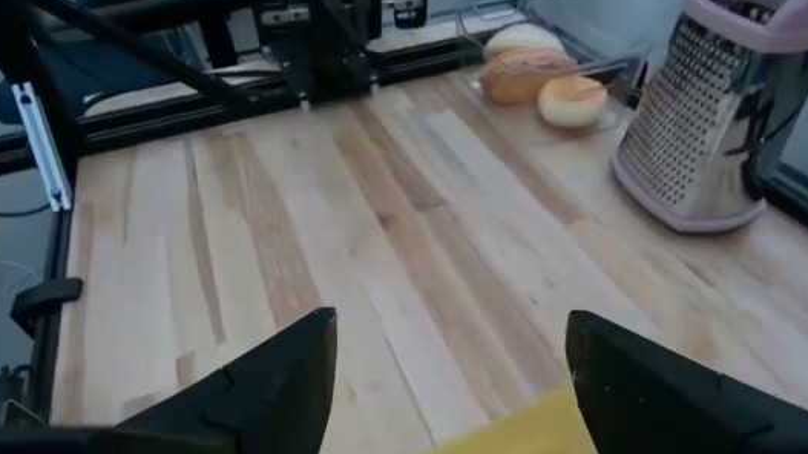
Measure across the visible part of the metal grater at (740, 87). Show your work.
True size ≈ 12.1 cm
Opposite edges: (668, 55), (798, 113)
Apparent size = √((798 − 668)² + (113 − 55)²) = 142 px
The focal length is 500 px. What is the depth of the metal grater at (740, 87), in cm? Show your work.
Depth = focal length × true size / apparent size = 500 × 12.1 / 142 = 42.6 cm
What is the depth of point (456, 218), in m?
0.546
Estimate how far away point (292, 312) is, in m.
0.461
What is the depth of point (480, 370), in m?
0.411
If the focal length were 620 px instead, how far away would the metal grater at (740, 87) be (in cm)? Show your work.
Depth = focal length × true size / apparent size = 620 × 12.1 / 142 = 52.8 cm
